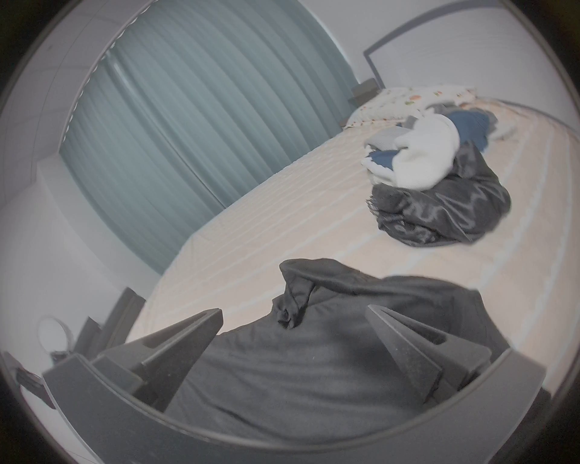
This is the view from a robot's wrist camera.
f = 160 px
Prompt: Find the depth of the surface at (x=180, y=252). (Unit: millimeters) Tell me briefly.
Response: It's roughly 1052 mm from the lens.

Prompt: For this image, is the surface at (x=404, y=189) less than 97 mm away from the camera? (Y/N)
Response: N

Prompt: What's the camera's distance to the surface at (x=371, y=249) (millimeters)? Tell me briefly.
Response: That's 215 mm.

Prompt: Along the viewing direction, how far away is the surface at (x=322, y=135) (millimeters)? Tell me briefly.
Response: Looks like 1231 mm.

